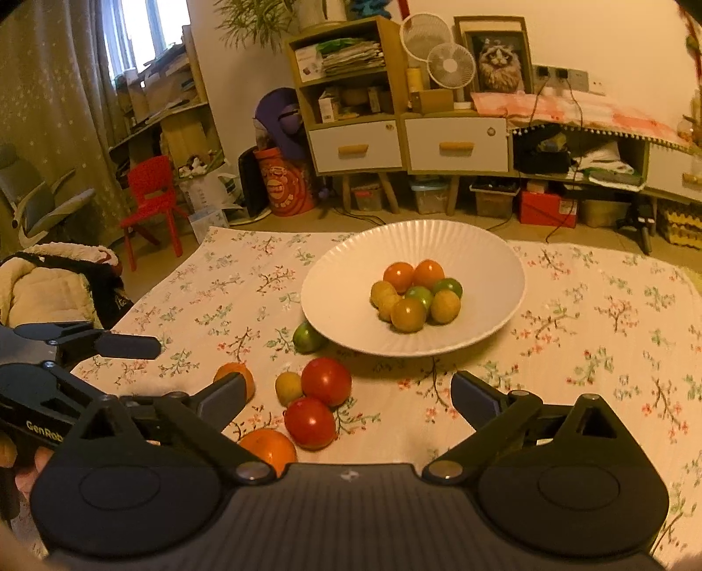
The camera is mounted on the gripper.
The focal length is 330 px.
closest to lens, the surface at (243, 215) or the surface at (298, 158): surface at (298, 158)
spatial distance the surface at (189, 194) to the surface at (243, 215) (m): 0.35
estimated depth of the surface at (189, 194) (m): 1.54
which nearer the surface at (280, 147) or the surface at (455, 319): surface at (455, 319)
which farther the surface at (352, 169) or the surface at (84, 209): surface at (84, 209)
